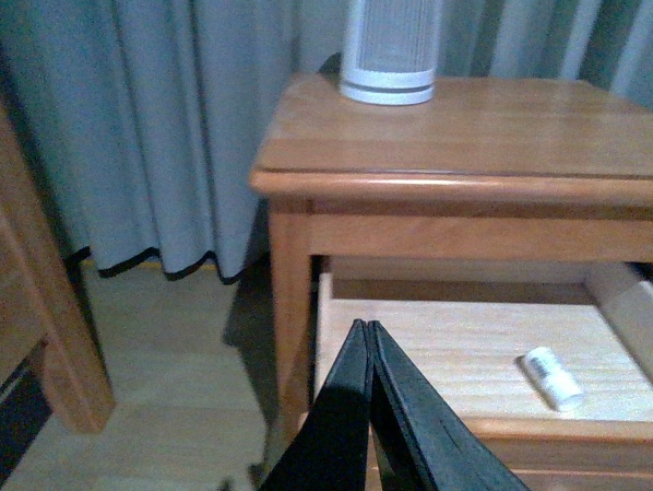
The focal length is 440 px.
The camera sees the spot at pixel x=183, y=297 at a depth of 0.908 m.
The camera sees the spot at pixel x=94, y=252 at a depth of 0.920 m.
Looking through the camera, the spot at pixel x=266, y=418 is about 0.678 m away.
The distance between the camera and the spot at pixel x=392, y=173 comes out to 0.371 m.
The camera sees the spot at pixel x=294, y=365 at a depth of 0.481 m.
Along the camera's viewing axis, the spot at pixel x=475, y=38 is 0.720 m out.
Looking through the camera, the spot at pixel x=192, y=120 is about 0.823 m away.
